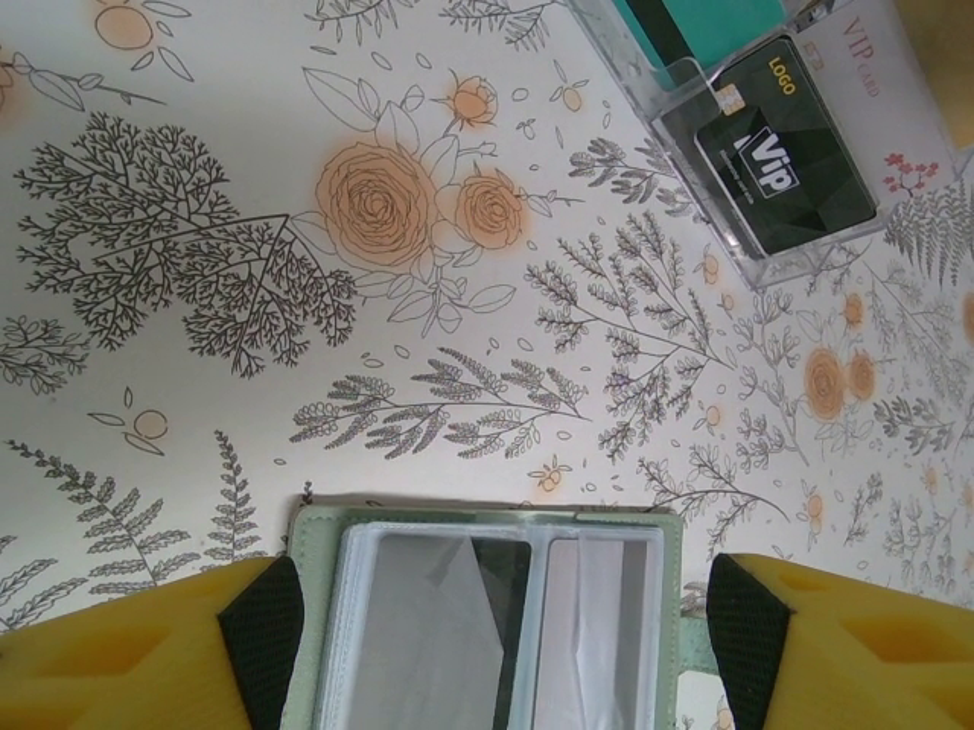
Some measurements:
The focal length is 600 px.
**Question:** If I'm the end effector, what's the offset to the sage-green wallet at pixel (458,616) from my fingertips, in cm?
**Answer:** 1.3cm to the left, 8.2cm down, 6.5cm forward

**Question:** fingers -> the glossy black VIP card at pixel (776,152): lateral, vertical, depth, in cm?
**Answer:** 11.7cm to the right, 4.5cm up, 19.2cm forward

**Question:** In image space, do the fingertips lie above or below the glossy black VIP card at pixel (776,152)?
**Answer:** below

